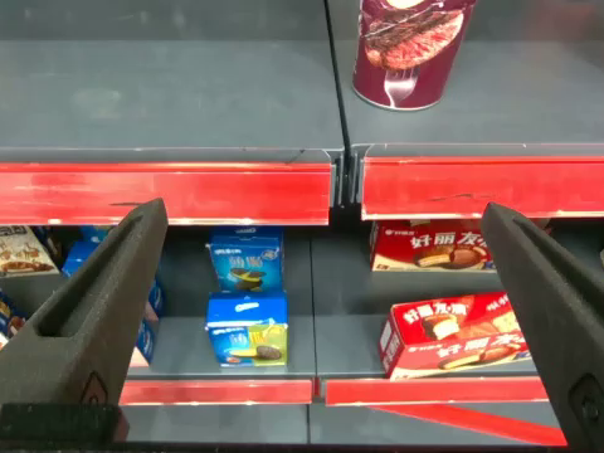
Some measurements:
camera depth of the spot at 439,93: 275 millimetres
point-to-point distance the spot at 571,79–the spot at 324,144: 198 millimetres
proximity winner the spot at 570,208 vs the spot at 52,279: the spot at 570,208
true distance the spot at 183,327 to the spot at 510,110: 530 millimetres
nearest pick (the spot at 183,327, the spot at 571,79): the spot at 571,79
